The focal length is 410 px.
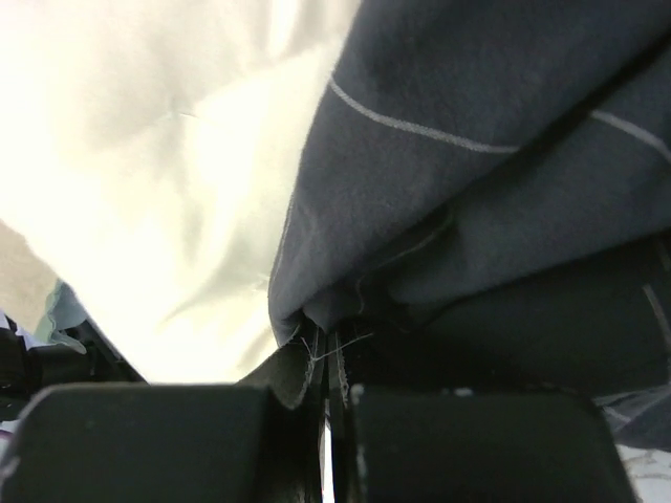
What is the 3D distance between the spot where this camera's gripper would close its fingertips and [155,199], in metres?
0.08

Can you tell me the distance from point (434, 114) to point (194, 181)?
100mm

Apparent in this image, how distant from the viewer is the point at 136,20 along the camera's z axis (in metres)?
0.14

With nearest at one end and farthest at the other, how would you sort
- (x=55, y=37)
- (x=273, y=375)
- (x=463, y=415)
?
(x=463, y=415)
(x=273, y=375)
(x=55, y=37)

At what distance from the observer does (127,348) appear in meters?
0.19

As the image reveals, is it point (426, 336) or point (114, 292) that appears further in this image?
point (114, 292)

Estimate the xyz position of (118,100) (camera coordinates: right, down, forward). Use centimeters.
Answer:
(-7.8, -5.5, 14.7)

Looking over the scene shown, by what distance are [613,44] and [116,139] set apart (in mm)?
156

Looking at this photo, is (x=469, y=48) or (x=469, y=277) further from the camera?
(x=469, y=277)

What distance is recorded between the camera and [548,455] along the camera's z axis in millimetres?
31

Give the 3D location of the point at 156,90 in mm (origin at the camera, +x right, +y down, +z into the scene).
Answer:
(-63, -58, 145)

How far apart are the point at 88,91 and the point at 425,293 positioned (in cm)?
13.8

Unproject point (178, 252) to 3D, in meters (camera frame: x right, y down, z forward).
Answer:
(-0.061, 0.000, 0.162)

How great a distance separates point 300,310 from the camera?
11.6cm

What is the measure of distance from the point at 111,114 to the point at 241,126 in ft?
0.17

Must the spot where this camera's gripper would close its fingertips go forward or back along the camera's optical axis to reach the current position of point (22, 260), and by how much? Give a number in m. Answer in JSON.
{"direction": "forward", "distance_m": 0.151}

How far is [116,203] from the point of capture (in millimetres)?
161

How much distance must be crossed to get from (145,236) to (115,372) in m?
0.37

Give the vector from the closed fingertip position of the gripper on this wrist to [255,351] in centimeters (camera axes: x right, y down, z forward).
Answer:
(-3.0, 2.0, 2.0)

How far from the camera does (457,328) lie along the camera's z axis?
118 millimetres

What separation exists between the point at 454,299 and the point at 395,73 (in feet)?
0.20

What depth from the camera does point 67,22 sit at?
141 mm

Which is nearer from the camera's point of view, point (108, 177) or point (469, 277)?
point (469, 277)

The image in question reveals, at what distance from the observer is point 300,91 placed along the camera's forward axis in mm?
132

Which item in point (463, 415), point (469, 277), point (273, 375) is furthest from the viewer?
point (469, 277)

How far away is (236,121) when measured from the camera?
14.3 centimetres

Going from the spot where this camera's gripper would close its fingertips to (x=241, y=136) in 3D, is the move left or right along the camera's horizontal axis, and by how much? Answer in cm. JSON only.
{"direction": "left", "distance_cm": 3.0}
